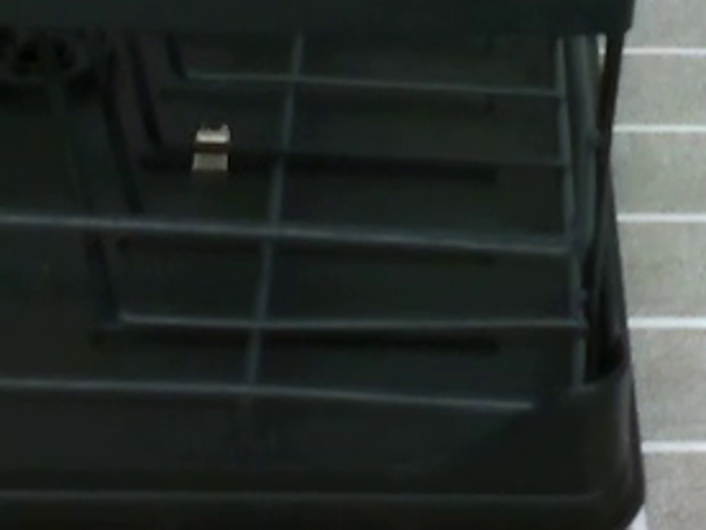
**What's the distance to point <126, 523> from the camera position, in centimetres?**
It's roughly 25.6 centimetres from the lens.

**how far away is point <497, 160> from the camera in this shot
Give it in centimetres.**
Its depth is about 32.3 centimetres.

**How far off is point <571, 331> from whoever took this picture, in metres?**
Depth: 0.256 metres.

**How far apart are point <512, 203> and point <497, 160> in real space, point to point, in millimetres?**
About 14 millimetres apart.

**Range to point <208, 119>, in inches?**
Depth: 13.0 inches.

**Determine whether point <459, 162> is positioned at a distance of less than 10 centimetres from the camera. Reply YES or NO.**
NO

